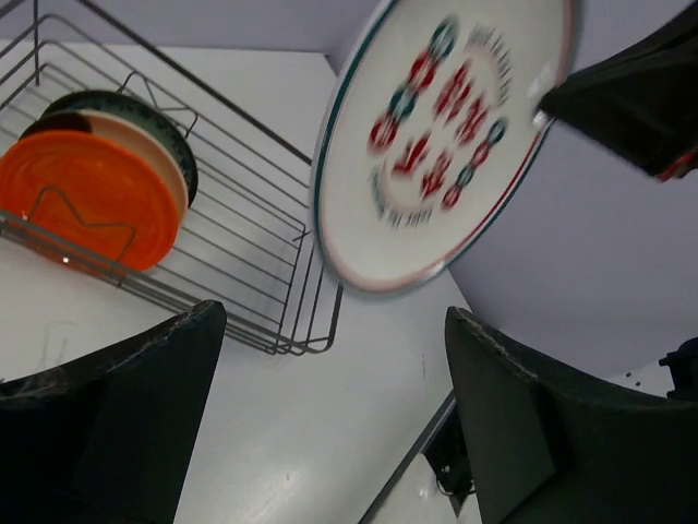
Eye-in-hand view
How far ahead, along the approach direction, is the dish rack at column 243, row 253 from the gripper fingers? 29.2 cm
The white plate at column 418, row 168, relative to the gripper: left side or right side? right
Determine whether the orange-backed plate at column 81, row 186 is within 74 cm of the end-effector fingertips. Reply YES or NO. YES
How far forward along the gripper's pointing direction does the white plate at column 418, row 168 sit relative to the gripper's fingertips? 8.8 cm
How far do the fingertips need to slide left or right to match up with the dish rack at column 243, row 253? 13.7 cm left
